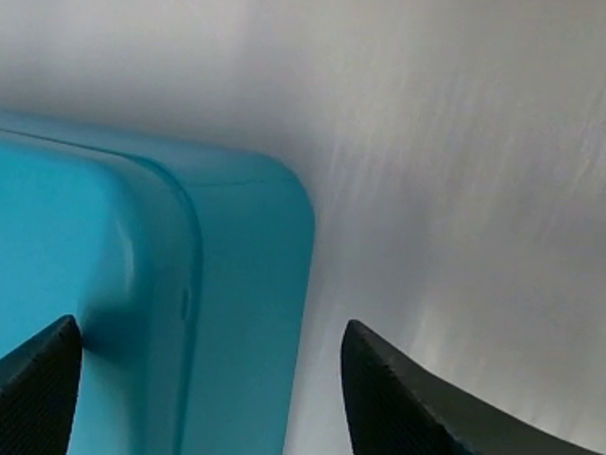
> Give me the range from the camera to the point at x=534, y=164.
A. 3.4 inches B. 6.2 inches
B.
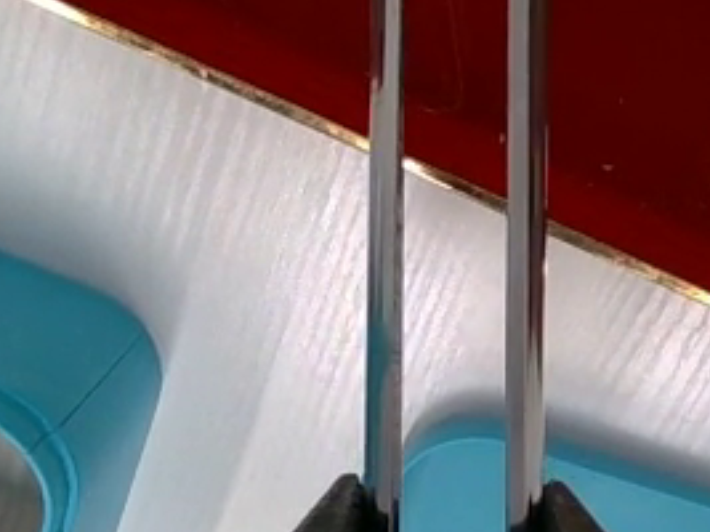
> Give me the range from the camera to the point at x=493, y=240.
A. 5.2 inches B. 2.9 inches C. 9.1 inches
C.
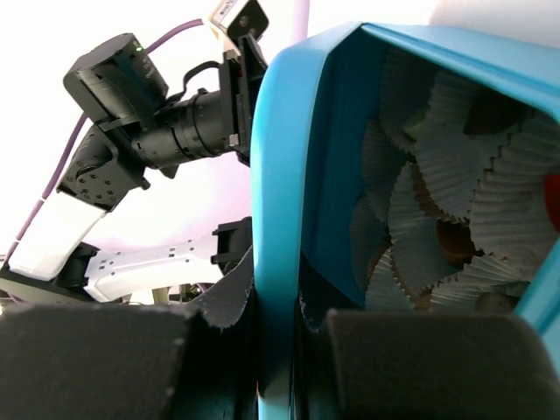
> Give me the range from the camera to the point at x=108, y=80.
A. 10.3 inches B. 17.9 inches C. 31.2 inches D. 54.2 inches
A.
